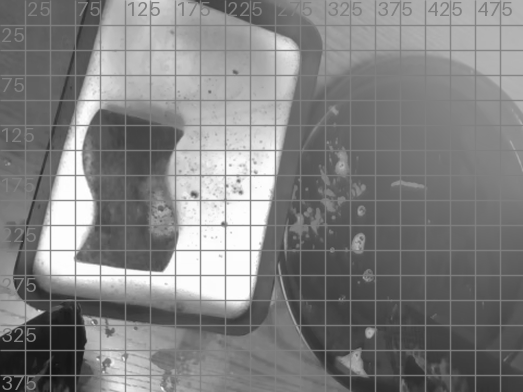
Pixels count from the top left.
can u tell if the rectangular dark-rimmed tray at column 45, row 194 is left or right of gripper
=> Left, as far as I can tell.
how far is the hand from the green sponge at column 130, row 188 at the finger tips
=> 7.6 inches.
